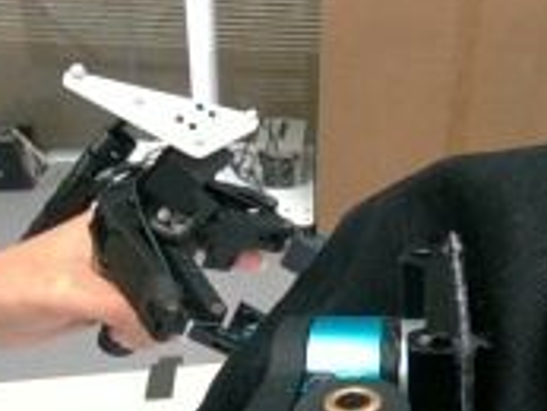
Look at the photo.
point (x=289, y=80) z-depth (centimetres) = 270
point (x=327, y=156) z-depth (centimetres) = 181
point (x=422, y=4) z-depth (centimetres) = 166
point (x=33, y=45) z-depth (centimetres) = 263
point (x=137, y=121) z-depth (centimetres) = 36
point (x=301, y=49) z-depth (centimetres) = 266
